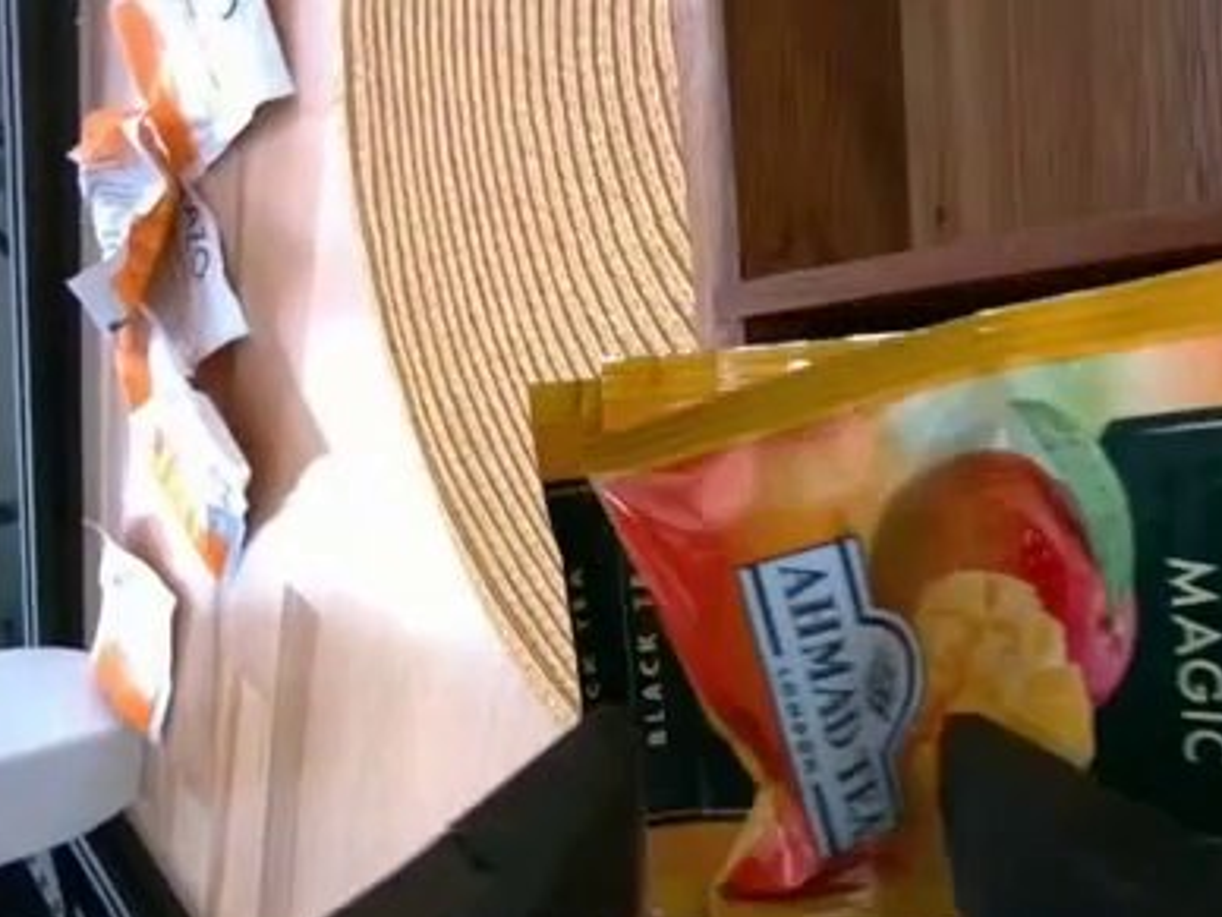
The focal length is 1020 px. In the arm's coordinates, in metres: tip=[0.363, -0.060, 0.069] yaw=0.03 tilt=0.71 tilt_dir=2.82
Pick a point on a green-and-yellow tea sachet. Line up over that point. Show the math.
Green-and-yellow tea sachet: pixel (1018, 600)
Spot straight below the gripper: (806, 756)
Gap right in the picture ≈ 0.021 m
Gap up in the picture ≈ 0.018 m
Picture right, in the arm's axes = (cos(yaw), sin(yaw)) = (cos(0.03), sin(0.03)) = (1.000, 0.030)
Picture up, in the arm's axes = (-sin(yaw), cos(yaw)) = (-0.030, 1.000)
Move = gap right × picture right + gap up × picture up = 0.021 × (1.000, 0.030) + 0.018 × (-0.030, 1.000) = (0.020, 0.019) m
New position = tip + move = (0.363, -0.060) + (0.020, 0.019) = (0.383, -0.041) m
Distance to move = √(0.020² + 0.019²) = 0.028 m
Lined up before moving (within 0.02 m)? 0.028 ≥ 0.02, so no
